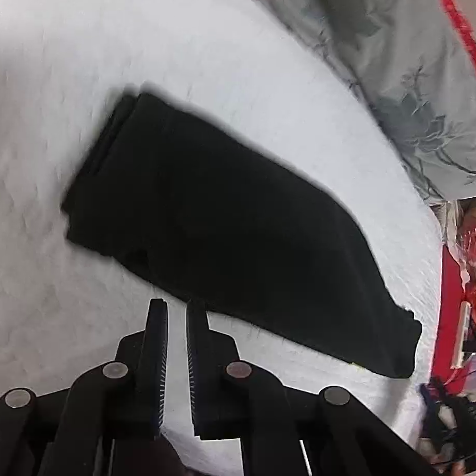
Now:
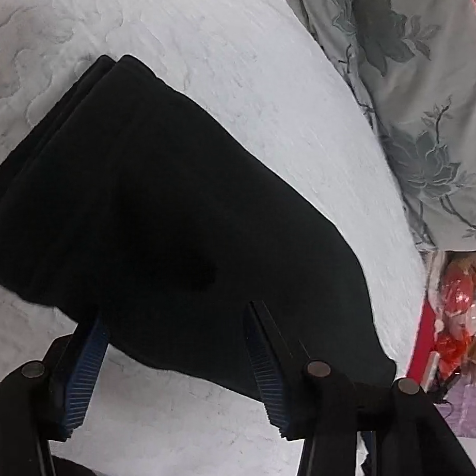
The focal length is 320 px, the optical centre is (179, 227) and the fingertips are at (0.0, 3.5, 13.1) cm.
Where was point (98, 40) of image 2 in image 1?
[118, 76]
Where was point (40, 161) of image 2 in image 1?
[101, 180]
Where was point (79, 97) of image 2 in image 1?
[117, 126]
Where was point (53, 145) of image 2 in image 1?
[108, 167]
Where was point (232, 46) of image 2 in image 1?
[220, 56]
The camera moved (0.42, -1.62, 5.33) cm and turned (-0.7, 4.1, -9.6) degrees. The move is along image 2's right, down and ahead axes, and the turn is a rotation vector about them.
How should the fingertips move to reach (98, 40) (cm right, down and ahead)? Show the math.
Same point in image 1: (118, 76)
Lens distortion: too large to triangulate
Depth ≈ 14.2 cm
Right of the camera ≈ -4.2 cm
Down from the camera ≈ -9.7 cm
From the fingertips = (right, down, depth) - fingertips = (-4.2, -9.7, 14.2) - (0.0, 3.5, 13.1) = (-4.2, -13.2, 1.1) cm
Between the fingers? no
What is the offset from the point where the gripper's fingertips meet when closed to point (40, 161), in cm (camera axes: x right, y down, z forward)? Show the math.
Same point in image 1: (101, 180)
Lens distortion: too large to triangulate
Depth ≈ 11.1 cm
Right of the camera ≈ -5.3 cm
Down from the camera ≈ -2.5 cm
From the fingertips = (right, down, depth) - fingertips = (-5.3, -2.5, 11.1) - (0.0, 3.5, 13.1) = (-5.3, -6.0, -2.0) cm
Between the fingers? no
